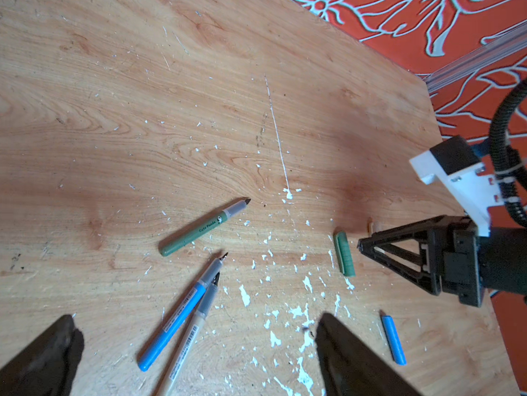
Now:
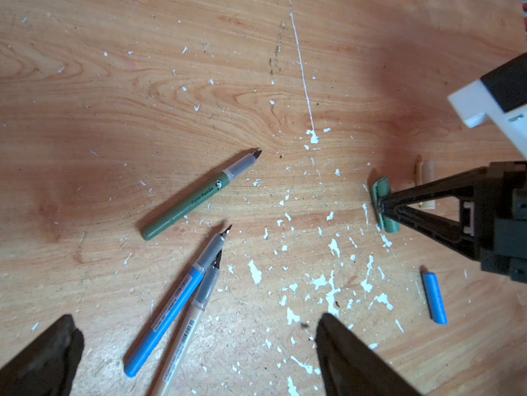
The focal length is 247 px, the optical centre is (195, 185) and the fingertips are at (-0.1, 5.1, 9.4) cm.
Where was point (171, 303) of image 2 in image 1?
[179, 310]
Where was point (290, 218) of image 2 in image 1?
[272, 254]
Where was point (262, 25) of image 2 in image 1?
[251, 113]
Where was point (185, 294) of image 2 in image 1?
[191, 303]
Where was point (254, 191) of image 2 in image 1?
[244, 229]
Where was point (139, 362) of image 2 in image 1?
[151, 358]
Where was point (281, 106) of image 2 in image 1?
[265, 169]
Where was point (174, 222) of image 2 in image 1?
[184, 245]
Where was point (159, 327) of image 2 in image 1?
[170, 329]
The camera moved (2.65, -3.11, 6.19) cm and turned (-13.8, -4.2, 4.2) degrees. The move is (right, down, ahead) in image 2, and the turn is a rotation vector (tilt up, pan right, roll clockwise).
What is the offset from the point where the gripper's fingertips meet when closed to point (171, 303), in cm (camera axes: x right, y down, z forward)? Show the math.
Match in image 1: (179, 310)
Lens distortion: small
Without the rotation = (179, 310) rotated by (13.8, 4.2, -4.2) degrees = (204, 242)
Parallax in y = 242 - 303 = -61 px
Pixels from centre = 242 - 185 = 57 px
Depth = (focal length * move down - pixels from centre * move ahead) / parallax = (247 * (-3.11) - 57 * 6.19) / (-61) = (-768.17 - 352.83) / (-61) = -1121 / (-61) = 18.4 cm
Right of the camera ≈ -1.8 cm
Down from the camera ≈ 8.2 cm
Offset = (right, down, depth) - fingertips = (-1.8, 8.2, 18.4) - (-0.1, 5.1, 9.4) = (-1.7, 3.1, 9.0) cm
Between the fingers? no
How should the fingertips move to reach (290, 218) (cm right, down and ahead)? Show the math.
Match in image 1: (272, 254)
Lens distortion: small, but non-square pixels can throw off triangulation
Depth by eye ≈ 23.5 cm
Right of the camera ≈ 9.1 cm
Down from the camera ≈ 2.9 cm
Offset = (right, down, depth) - fingertips = (9.1, 2.9, 23.5) - (-0.1, 5.1, 9.4) = (9.2, -2.2, 14.1) cm
Between the fingers? no
